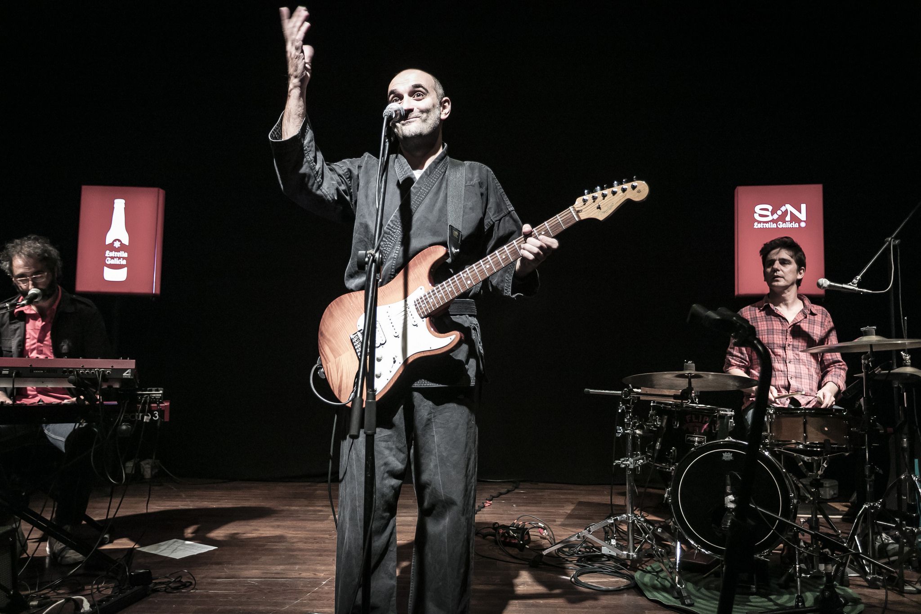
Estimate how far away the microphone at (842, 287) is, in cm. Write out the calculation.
Opposite edges: (816, 281), (867, 291)
Physical span across the view ≈ 26.4 cm
Span in pixels = sqrt((867 - 816)^2 + (291 - 281)^2) = 52 px
Focal length ≈ 620 px
Distance from the camera = focal length * physical span / span in pixels = 620 * 26.4 / 52 = 314.8 cm
